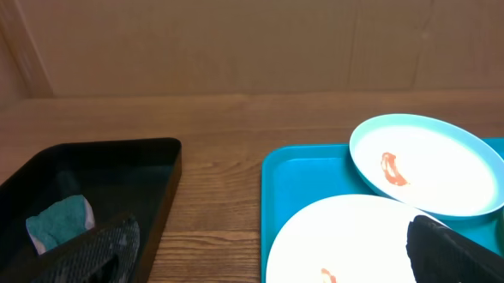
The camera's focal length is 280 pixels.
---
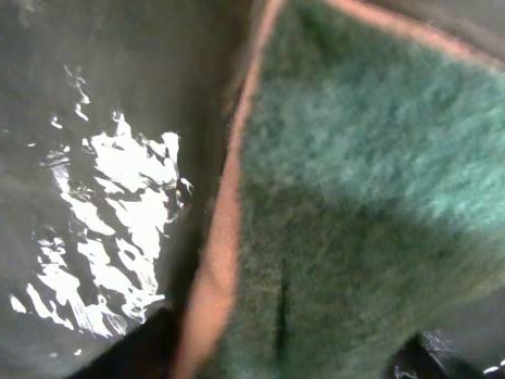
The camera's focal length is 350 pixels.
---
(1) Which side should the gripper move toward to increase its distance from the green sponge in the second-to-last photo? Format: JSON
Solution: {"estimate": "right"}
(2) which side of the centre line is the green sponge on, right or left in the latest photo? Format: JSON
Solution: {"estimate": "right"}
